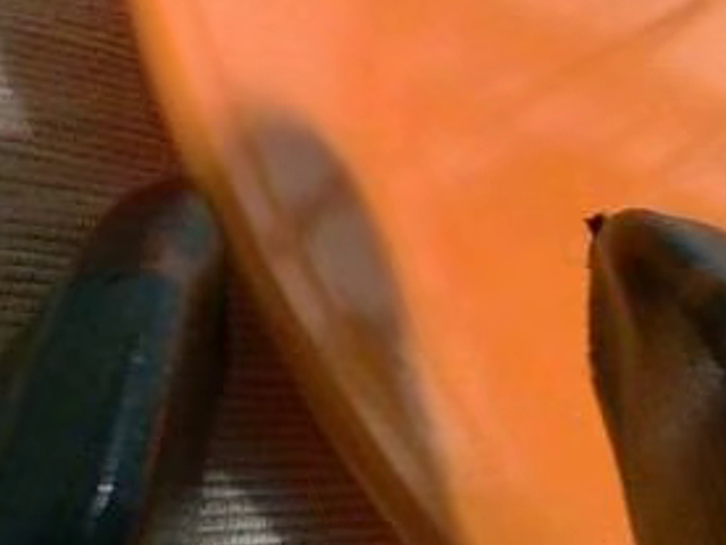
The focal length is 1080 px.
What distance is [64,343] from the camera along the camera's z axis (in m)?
0.073

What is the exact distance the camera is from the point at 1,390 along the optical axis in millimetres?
72

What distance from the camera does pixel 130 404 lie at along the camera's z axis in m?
0.068

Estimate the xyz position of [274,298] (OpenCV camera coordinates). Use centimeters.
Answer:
(-0.9, 0.3, 10.4)

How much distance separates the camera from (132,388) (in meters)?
0.069

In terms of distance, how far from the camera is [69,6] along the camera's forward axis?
0.112 meters

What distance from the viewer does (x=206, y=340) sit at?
85 mm

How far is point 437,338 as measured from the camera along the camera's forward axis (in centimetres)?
11.7

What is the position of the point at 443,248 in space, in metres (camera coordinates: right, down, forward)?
(0.009, -0.003, 0.129)

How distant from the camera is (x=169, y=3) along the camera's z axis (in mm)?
117

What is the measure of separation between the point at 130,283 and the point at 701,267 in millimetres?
44

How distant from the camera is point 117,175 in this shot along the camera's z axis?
0.349ft

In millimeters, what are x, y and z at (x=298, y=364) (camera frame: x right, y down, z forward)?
(-6, 9, 102)
